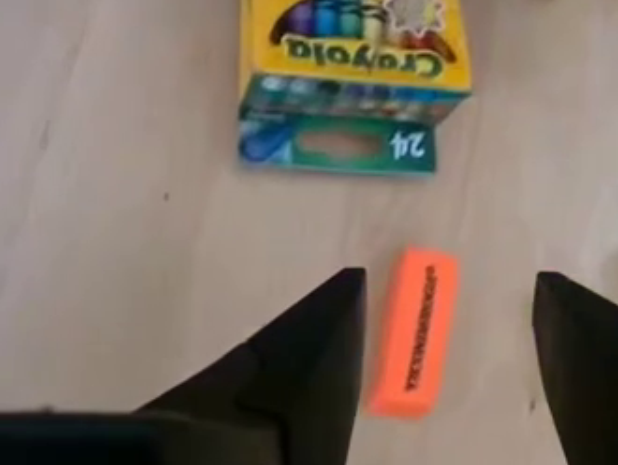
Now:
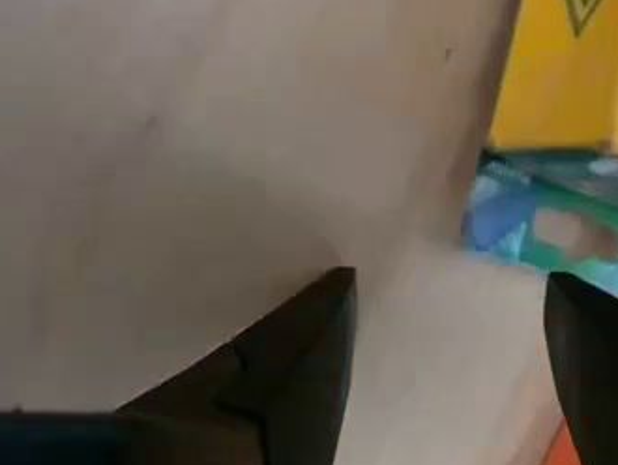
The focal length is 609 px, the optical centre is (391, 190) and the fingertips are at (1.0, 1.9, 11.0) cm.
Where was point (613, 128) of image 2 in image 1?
[254, 63]
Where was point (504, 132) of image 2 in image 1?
[243, 91]
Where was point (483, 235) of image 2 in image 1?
[256, 152]
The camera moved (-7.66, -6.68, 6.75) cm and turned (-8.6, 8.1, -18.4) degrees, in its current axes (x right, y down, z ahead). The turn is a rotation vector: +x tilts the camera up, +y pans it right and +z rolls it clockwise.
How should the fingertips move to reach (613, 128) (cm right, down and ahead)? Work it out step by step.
Match in image 1: (254, 63)
Lens distortion: small
Without the rotation = (254, 63) rotated by (8.6, -8.1, 18.4) degrees = (220, -97)
Shift in x = 220 - 613 = -393 px
Pixels from centre = 220 - 391 = -171 px
Depth = (focal length · move right - pixels from centre · move ahead) / shift = (609 · (-7.66) - (-171) · 6.75) / (-393) = (-4664.94 - (-1154.25)) / (-393) = -3510.69 / (-393) = 8.9 cm
Right of the camera = (x - centre x) · depth / focal length = (613 - 391) · 8.9 / 609 = 3.2 cm
Down from the camera = (y - centre y) · depth / focal length = (128 - 190) · 8.9 / 609 = -0.9 cm
Offset = (right, down, depth) - fingertips = (3.2, -0.9, 8.9) - (1.0, 1.9, 11.0) = (2.2, -2.8, -2.1) cm
Between the fingers? no
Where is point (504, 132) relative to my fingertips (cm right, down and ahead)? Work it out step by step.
Match in image 1: (243, 91)
Lens distortion: small
Without the rotation = (243, 91) rotated by (8.6, -8.1, 18.4) degrees = (199, -72)
Shift in x = 199 - 504 = -305 px
Pixels from centre = 199 - 391 = -192 px
Depth = (focal length · move right - pixels from centre · move ahead) / shift = (609 · (-7.66) - (-192) · 6.75) / (-305) = (-4664.94 - (-1296)) / (-305) = -3368.94 / (-305) = 11.0 cm
Right of the camera = (x - centre x) · depth / focal length = (504 - 391) · 11.0 / 609 = 2.0 cm
Down from the camera = (y - centre y) · depth / focal length = (132 - 190) · 11.0 / 609 = -1.0 cm
Offset = (right, down, depth) - fingertips = (2.0, -1.0, 11.0) - (1.0, 1.9, 11.0) = (1.0, -2.9, 0.0) cm
Between the fingers? no
